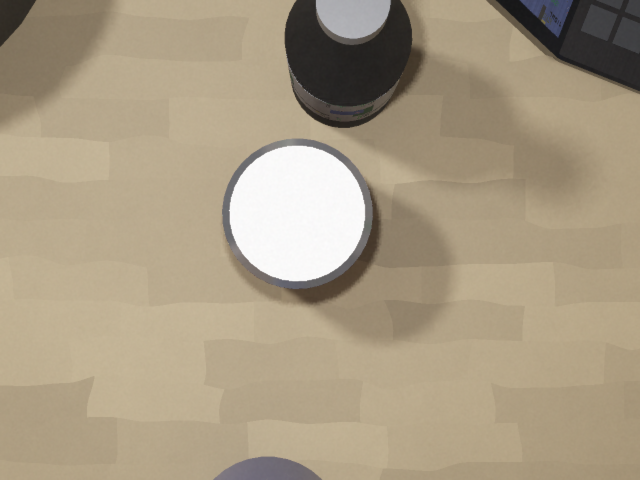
Between the spot at pixel (230, 474) and the bottle at (346, 57), the one that lies farther from the camera is the spot at pixel (230, 474).
Between the spot at pixel (214, 216) and the can at (297, 213), the one more in the foreground is the can at (297, 213).
The depth of the spot at pixel (272, 161) is 68 cm.
The spot at pixel (267, 208) and the spot at pixel (46, 446) differ in depth, and the closer of them is the spot at pixel (267, 208).
